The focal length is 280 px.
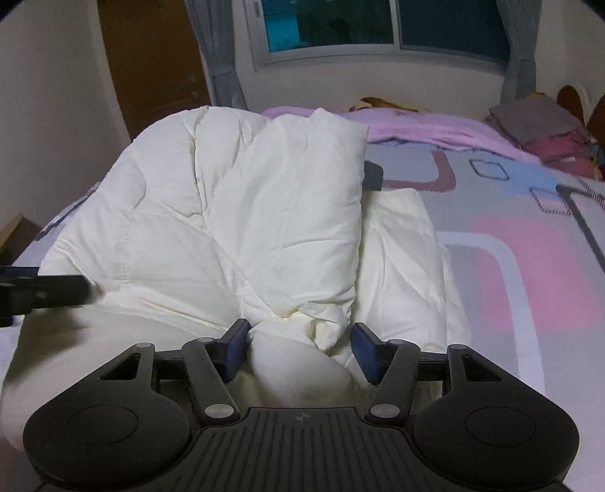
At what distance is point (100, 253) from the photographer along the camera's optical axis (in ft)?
0.50

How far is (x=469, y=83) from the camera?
48.58 inches

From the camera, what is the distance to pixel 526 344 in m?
0.14

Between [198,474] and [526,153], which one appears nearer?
[198,474]

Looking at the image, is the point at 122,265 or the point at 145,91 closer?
the point at 122,265

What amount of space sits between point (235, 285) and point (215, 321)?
22 mm

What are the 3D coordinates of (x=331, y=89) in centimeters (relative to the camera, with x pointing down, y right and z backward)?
(-102.2, 19.4, -145.7)

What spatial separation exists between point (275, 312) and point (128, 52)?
2274mm

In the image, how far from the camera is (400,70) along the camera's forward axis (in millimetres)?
1308

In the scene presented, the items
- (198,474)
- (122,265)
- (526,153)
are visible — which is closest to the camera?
(198,474)

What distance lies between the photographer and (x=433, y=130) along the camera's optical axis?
534 mm

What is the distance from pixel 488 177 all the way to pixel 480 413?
413 millimetres

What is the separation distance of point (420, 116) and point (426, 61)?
1109 mm

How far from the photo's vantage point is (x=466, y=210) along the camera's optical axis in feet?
0.93

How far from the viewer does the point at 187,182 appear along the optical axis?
16.9cm

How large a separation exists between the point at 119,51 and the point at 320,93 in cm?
154.5

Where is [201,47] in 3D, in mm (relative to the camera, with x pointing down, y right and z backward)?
(-1246, -568, -1231)

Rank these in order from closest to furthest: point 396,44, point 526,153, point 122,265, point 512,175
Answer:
point 122,265
point 512,175
point 526,153
point 396,44

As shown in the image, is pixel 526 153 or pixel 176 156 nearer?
pixel 176 156

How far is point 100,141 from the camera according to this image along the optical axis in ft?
5.56

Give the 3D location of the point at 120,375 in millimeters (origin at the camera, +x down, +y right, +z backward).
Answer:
(35, -54, -69)

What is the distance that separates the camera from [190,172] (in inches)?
6.68

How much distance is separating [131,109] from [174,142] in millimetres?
2171
